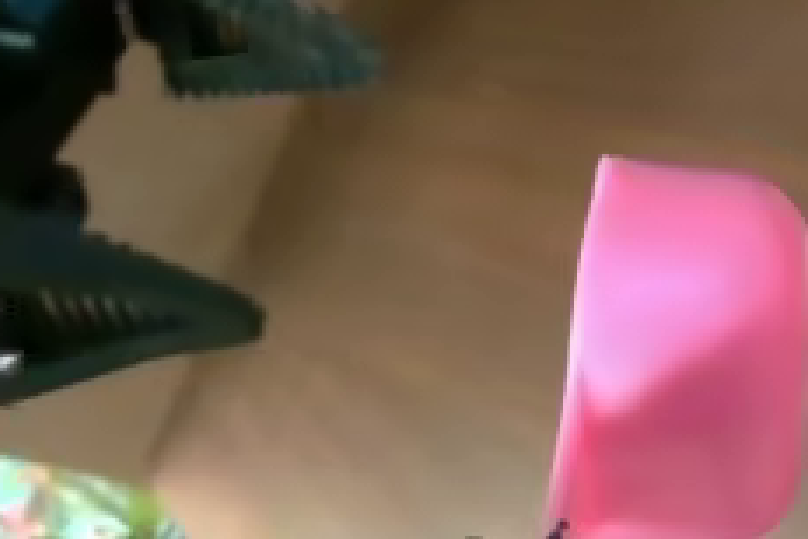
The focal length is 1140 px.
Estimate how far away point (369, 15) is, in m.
0.981
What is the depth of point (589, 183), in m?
0.612
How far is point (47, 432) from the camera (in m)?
0.962
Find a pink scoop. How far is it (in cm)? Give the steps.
Pixel: (680, 442)
Endpoints: (571, 346), (807, 377)
Apparent size = √((807 − 571)² + (377 − 346)²) = 238 px
Real size ≈ 2.2 cm
Depth = focal length × real size ÷ apparent size = 1140 × 2.2 ÷ 238 = 10.5 cm
